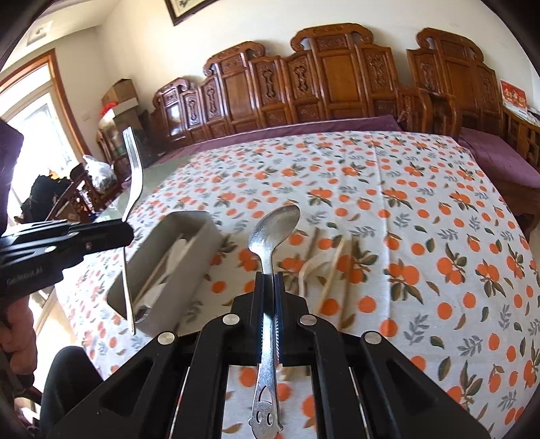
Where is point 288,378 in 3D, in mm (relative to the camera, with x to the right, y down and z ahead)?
(19, 143, 161)

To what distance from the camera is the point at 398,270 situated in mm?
211

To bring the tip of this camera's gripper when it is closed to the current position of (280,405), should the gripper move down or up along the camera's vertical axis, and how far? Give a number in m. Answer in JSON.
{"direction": "down", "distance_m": 0.128}

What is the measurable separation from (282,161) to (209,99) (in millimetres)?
1263

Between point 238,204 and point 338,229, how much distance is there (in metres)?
0.208

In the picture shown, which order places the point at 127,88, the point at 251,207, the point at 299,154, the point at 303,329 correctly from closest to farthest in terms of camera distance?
the point at 303,329 < the point at 251,207 < the point at 299,154 < the point at 127,88

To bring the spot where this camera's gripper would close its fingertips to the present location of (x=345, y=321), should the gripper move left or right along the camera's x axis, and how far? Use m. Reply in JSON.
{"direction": "right", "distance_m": 0.078}

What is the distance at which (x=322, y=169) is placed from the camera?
1.417ft

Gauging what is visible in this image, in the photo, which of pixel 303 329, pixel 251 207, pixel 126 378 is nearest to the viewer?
pixel 126 378

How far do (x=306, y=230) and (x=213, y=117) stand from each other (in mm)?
1475

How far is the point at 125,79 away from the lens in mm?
1368

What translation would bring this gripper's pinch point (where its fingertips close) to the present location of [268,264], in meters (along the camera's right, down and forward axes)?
(-0.001, -0.013, 0.002)

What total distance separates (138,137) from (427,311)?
2.135 metres

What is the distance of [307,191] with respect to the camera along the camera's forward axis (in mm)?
383

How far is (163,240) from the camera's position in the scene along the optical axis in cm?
35.0

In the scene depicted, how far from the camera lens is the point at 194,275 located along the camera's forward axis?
273 mm

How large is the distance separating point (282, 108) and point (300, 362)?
138.5 cm

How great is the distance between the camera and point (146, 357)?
0.053 meters

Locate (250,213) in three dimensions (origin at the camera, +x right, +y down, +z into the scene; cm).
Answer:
(-3.4, -2.6, 37.9)

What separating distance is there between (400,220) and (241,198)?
30.7 centimetres

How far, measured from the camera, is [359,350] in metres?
0.063

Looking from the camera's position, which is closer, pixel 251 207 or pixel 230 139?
pixel 251 207

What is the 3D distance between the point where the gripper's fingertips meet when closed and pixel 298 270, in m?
0.135

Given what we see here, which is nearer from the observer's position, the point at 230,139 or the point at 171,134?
the point at 230,139

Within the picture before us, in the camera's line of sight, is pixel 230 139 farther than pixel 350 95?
Yes

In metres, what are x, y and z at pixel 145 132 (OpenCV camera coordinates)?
(-1.210, -0.936, 1.625)

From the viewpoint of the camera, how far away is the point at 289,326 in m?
0.077
